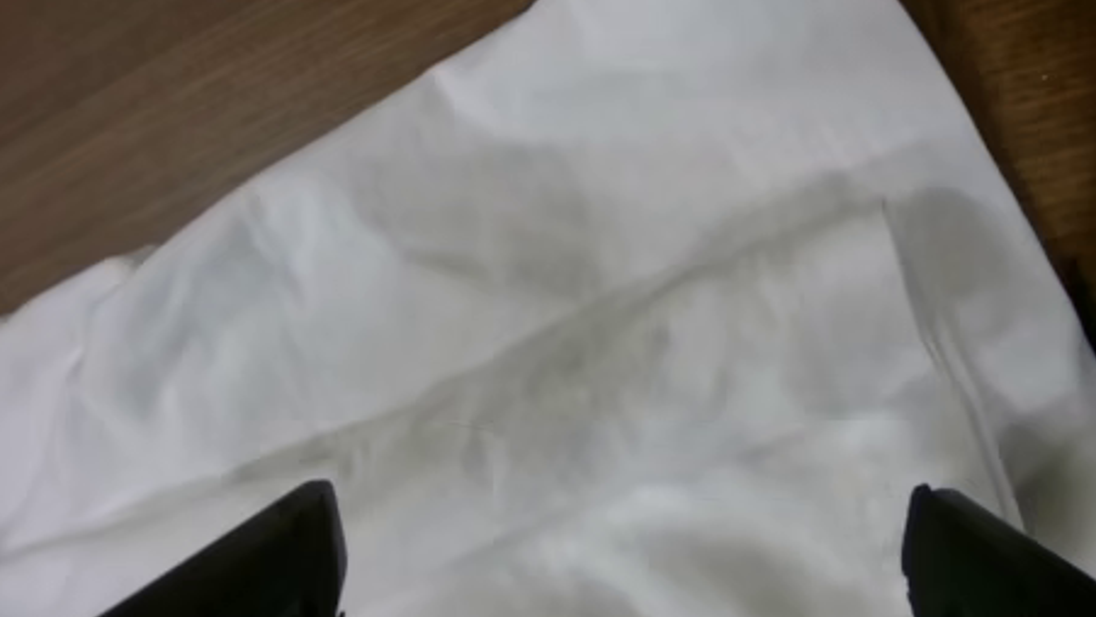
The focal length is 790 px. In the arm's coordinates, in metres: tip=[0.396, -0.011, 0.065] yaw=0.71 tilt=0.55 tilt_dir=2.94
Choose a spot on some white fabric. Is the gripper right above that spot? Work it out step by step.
White fabric: pixel (630, 307)
Spot straight below the gripper: (769, 397)
Error right in the image: about -0.032 m
Error up in the image: about 0.018 m
Image right, in the arm's axes = (cos(yaw), sin(yaw)) = (cos(0.71), sin(0.71)) = (0.758, 0.652)
Image up, in the arm's axes = (-sin(yaw), cos(yaw)) = (-0.652, 0.758)
Move = error right * image right + error up * image up = -0.032 * (0.758, 0.652) + 0.018 * (-0.652, 0.758) = (-0.036, -0.007) m
Target = tip + move = (0.396, -0.011) + (-0.036, -0.007) = (0.360, -0.018) m
Length of the move = sqrt((-0.036)^2 + (-0.007)^2) = 0.037 m
Lined up (within 0.02 m)? 0.037 >= 0.02, so no
